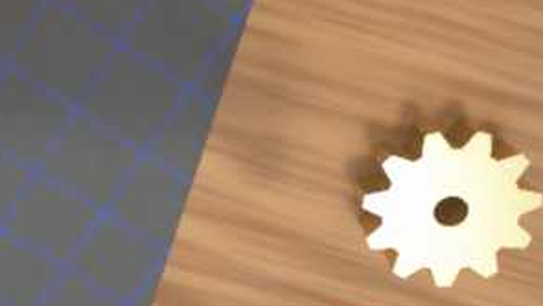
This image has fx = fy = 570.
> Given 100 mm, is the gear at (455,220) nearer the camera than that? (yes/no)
No
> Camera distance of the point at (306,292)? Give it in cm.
20.5 cm
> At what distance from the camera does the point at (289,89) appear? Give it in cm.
17.7 cm
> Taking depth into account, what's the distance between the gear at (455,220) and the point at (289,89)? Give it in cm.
6.3 cm
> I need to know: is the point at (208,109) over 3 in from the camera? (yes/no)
Yes
